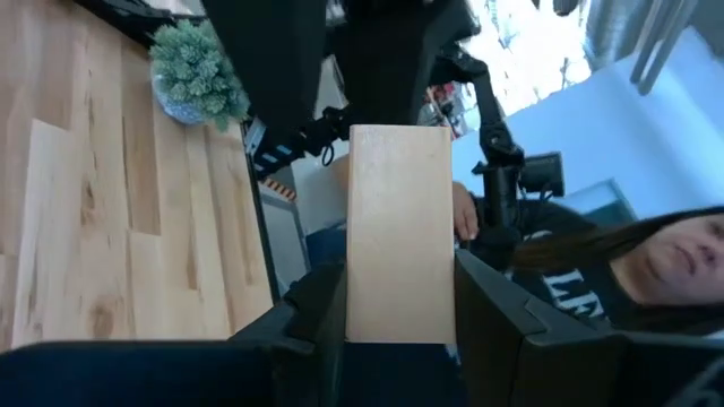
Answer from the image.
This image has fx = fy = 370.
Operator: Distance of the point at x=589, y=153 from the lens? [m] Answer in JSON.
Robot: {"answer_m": 3.42}
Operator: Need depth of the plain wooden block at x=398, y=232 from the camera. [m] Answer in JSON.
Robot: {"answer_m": 0.10}
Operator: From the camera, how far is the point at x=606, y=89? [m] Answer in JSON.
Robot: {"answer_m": 3.45}
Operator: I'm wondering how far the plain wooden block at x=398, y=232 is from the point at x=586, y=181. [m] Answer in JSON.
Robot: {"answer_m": 3.88}
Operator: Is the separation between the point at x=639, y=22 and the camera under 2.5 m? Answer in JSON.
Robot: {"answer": false}
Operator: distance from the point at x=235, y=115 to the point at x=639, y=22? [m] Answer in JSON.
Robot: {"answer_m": 4.25}
